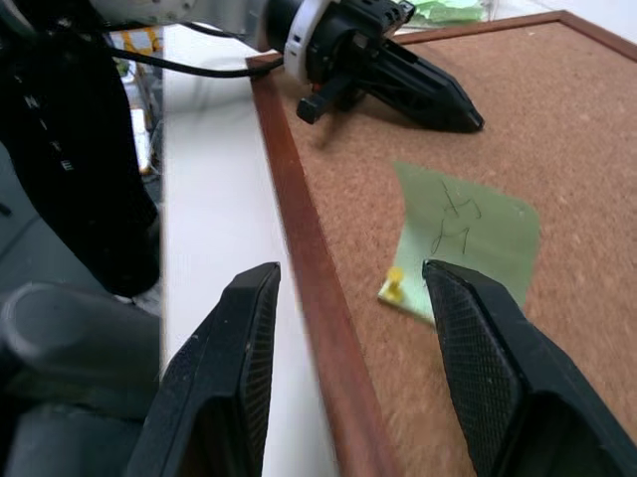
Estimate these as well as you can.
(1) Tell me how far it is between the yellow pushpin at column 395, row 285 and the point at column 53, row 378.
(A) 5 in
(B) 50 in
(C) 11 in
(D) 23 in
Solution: (C) 11 in
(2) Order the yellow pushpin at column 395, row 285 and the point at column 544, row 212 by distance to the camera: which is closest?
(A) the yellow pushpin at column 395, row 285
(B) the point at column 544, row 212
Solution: (A) the yellow pushpin at column 395, row 285
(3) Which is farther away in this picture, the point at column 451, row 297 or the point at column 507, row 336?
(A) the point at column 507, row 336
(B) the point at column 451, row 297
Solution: (B) the point at column 451, row 297
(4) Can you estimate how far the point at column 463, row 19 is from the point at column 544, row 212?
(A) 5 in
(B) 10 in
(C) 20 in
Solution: (B) 10 in
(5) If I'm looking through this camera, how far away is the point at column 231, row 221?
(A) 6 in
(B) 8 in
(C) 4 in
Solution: (B) 8 in
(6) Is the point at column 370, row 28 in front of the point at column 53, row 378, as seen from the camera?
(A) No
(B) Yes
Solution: (B) Yes
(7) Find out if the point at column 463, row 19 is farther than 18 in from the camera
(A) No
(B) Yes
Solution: (A) No
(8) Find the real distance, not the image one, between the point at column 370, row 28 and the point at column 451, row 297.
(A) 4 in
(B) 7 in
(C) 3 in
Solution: (B) 7 in
